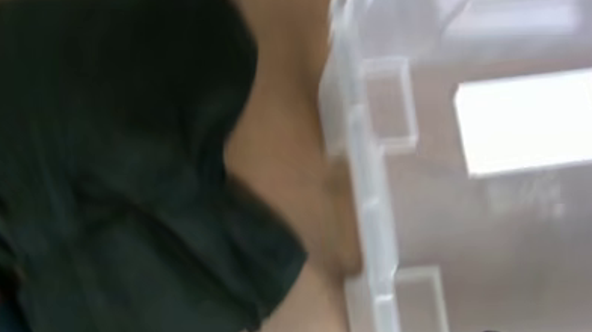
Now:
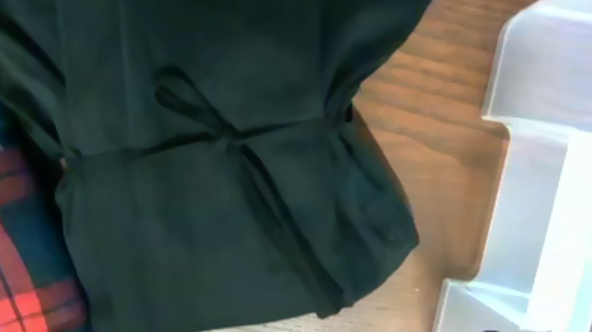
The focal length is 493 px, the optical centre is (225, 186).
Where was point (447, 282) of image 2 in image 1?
[346, 280]
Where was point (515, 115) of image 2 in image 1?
[346, 144]
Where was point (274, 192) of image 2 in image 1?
[179, 244]
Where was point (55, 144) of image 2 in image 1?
[8, 255]
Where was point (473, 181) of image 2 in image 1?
[336, 202]
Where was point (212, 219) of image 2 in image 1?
[139, 278]
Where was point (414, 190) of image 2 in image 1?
[296, 220]
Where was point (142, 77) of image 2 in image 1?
[63, 188]
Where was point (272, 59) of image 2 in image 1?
[150, 150]
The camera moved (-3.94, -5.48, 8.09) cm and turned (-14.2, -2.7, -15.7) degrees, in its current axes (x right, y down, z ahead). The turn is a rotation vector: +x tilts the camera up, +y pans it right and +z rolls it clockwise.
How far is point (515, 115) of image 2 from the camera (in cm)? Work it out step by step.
In image 1: (346, 144)
Lens distortion: small
Corrected for the turn = (346, 144) rotated by (14.2, 2.7, 15.7) degrees = (401, 56)
Shift in x = 401 - 515 = -114 px
Pixels from centre = 401 - 225 = 176 px
Depth = (focal length * move right - pixels from centre * move ahead) / shift = (493 * (-3.94) - 176 * 8.09) / (-114) = (-1942.42 - 1423.84) / (-114) = -3366.26 / (-114) = 29.5 cm
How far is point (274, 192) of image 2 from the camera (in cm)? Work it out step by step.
In image 1: (179, 244)
Lens distortion: small
Corrected for the turn = (179, 244) rotated by (14.2, 2.7, 15.7) degrees = (205, 111)
Shift in y = 111 - 192 = -81 px
Pixels from centre = 111 - 186 = -75 px
Depth = (focal length * move down - pixels from centre * move ahead) / shift = (493 * (-5.48) - (-75) * 8.09) / (-81) = (-2701.64 - (-606.75)) / (-81) = -2094.89 / (-81) = 25.9 cm
